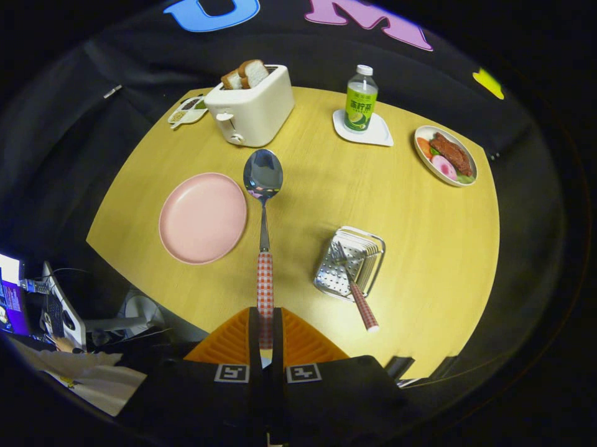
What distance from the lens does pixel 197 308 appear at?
0.336 m

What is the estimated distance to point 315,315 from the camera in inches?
12.78

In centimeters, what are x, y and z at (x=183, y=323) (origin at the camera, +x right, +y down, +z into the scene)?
(-74.2, 77.0, 104.8)

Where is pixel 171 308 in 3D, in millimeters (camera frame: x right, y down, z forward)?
(-265, 209, 337)

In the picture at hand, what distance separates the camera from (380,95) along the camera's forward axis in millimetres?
483

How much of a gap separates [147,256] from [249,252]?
259mm

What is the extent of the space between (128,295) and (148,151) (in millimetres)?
1372

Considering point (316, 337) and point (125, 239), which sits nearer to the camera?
point (316, 337)

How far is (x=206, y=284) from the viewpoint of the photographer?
0.352 metres

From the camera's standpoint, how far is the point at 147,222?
1.324 ft

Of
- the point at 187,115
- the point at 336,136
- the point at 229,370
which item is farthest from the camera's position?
the point at 187,115

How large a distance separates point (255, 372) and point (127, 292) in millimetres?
1733

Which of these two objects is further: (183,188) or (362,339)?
(183,188)

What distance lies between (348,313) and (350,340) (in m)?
0.061

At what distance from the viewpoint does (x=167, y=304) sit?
33.9cm

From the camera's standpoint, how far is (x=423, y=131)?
16.47 inches

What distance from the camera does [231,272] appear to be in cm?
35.8
